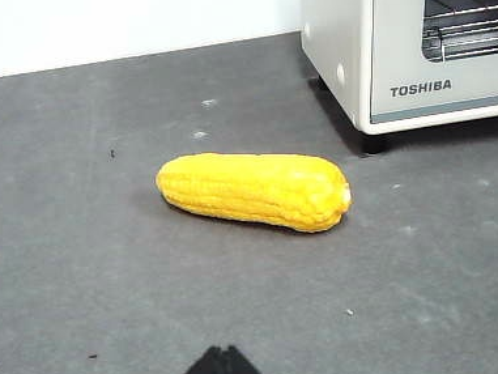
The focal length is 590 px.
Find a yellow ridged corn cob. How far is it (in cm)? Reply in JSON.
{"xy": [299, 192], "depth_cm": 34.2}
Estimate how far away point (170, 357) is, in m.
0.290
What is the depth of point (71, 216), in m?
0.416
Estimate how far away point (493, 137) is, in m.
0.436
